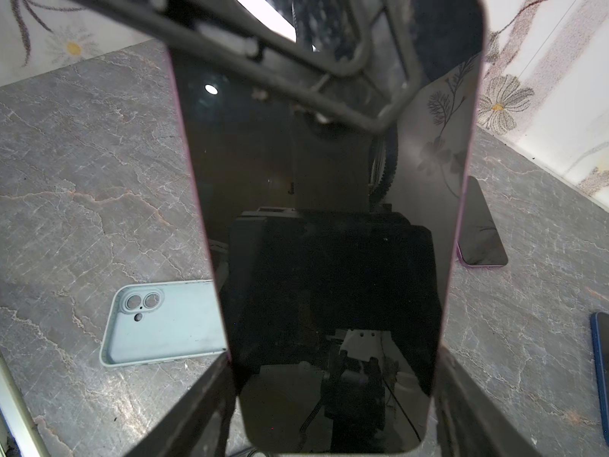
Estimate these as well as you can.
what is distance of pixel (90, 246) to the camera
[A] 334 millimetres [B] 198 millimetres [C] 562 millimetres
[A]
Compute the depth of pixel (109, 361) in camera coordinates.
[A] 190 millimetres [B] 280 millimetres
[B]
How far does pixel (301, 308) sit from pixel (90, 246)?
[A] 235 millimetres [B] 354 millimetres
[B]
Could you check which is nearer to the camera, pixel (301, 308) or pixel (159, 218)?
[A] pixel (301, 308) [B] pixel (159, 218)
[A]
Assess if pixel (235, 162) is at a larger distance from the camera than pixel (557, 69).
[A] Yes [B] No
[B]
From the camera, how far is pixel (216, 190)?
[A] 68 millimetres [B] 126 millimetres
[A]
